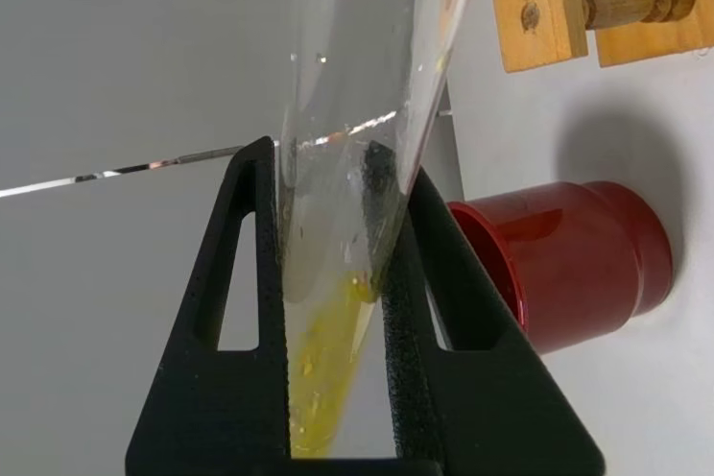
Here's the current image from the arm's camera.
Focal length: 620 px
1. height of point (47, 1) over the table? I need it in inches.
Its height is 10.1 in.
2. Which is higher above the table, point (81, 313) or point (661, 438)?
It's point (81, 313).
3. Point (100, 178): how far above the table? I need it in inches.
Its height is 9.8 in.
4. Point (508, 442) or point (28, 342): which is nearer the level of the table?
Point (508, 442) is lower.
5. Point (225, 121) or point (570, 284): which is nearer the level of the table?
It's point (570, 284).
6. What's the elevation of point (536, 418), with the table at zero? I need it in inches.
It's 8.1 in up.
